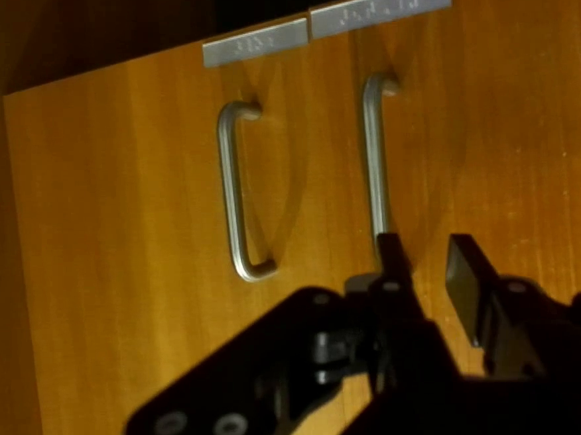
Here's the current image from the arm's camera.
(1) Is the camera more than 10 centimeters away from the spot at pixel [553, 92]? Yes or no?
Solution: Yes
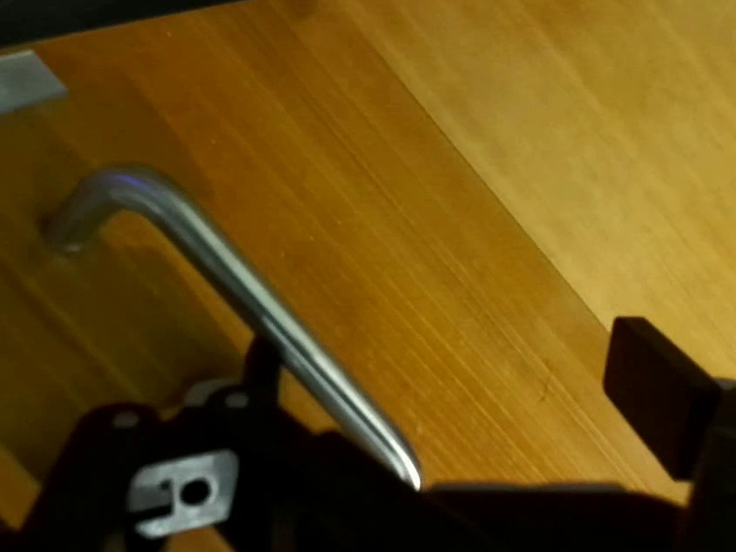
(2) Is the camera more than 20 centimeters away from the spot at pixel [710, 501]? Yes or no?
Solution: No
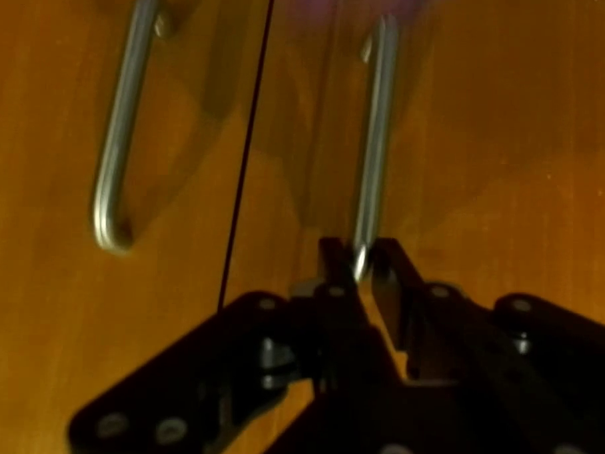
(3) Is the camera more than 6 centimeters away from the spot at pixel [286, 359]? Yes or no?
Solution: Yes
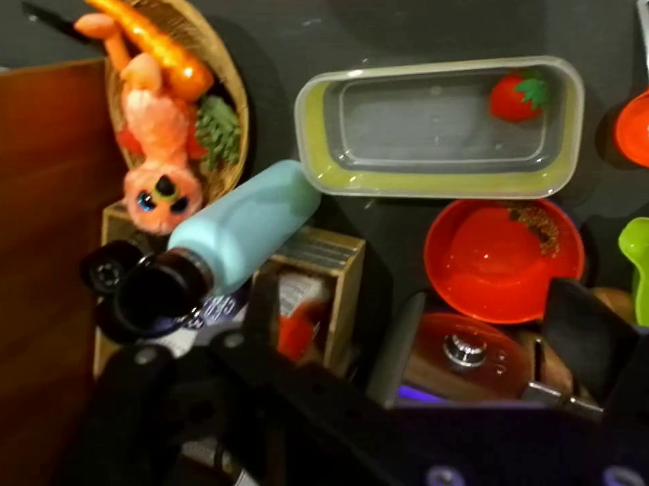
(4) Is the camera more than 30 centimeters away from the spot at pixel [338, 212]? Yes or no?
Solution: Yes
